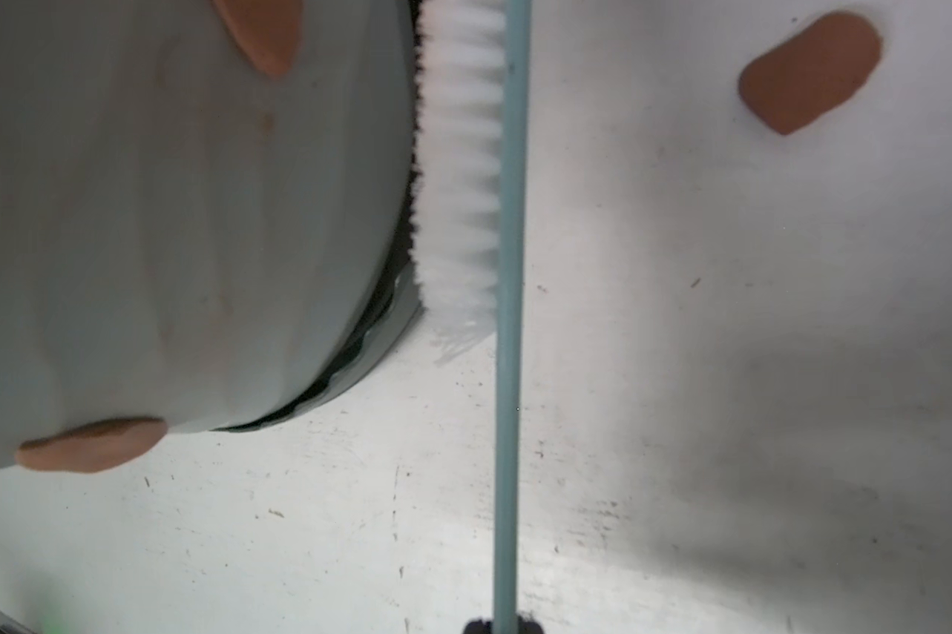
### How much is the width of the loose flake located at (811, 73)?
Somewhere near 19 millimeters.

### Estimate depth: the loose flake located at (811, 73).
118 millimeters, roughly.

